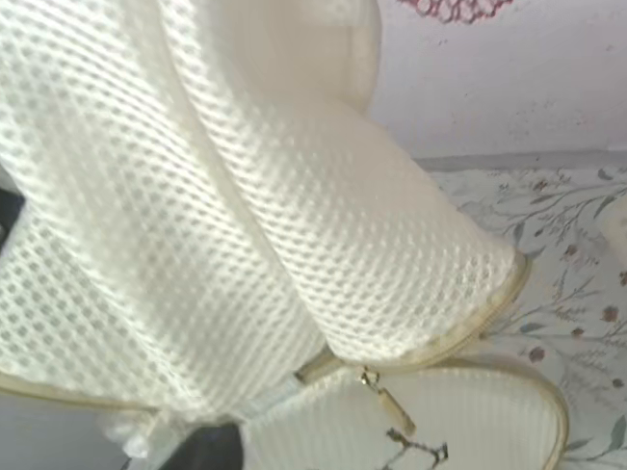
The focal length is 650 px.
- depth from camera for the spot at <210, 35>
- It's roughly 17.1 cm from the lens.
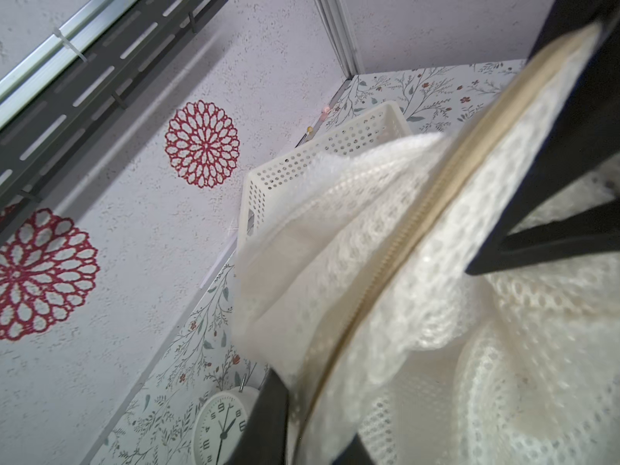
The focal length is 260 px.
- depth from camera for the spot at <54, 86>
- It's roughly 32.5 cm from the lens.
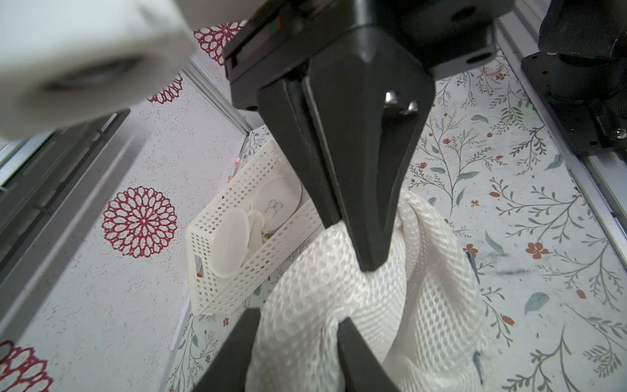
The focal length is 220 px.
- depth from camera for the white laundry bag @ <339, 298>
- It's roughly 8.1 cm from the lens.
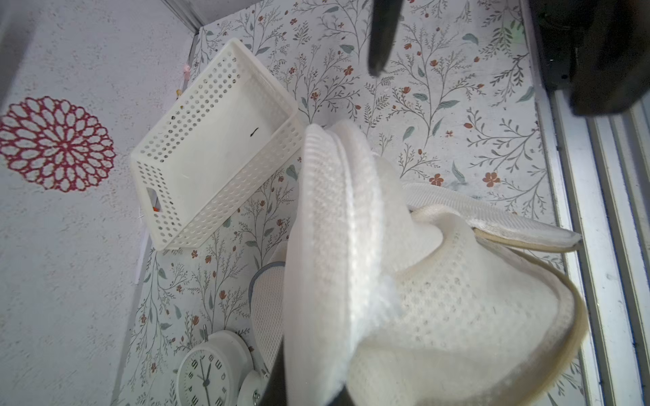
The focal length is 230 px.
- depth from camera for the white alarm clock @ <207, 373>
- It's roughly 34.3 cm from the lens.
